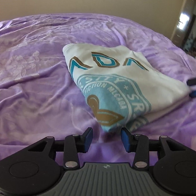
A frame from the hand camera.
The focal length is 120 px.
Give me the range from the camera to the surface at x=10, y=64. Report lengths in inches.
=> 10
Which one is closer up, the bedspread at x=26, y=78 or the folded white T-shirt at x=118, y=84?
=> folded white T-shirt
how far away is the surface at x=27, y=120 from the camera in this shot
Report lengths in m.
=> 0.15
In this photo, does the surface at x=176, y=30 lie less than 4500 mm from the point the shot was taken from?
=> Yes
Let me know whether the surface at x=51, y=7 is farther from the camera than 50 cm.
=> Yes
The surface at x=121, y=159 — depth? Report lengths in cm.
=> 13
